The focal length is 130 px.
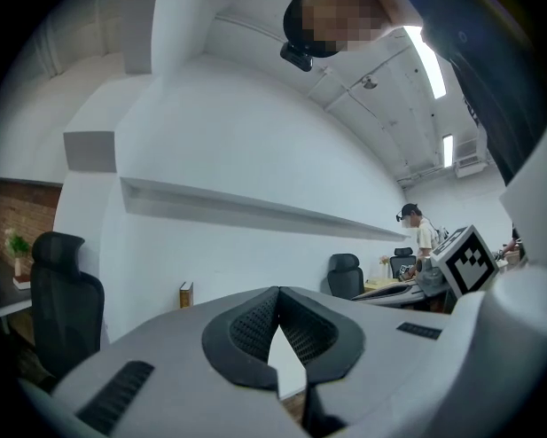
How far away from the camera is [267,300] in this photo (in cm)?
9.1

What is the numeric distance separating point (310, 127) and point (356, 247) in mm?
1444

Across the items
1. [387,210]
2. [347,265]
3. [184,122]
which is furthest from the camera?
[387,210]

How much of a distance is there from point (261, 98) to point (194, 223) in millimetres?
1149

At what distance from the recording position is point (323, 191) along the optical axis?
1.076m

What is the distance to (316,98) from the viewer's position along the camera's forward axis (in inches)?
52.05

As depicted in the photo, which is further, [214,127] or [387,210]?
[387,210]

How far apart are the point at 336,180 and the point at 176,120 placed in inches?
53.43

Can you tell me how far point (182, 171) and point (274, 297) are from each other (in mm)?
734

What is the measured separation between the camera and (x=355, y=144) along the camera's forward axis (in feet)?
5.444

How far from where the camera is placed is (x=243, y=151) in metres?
0.775

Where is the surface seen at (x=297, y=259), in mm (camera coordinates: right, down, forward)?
(184, 313, 998)

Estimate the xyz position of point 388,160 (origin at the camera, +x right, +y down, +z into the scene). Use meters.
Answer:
(2.424, -1.264, 2.158)

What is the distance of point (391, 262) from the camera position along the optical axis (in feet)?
5.894

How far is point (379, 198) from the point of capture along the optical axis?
1773mm

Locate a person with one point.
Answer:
(425, 239)

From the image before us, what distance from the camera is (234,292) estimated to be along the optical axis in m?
0.744
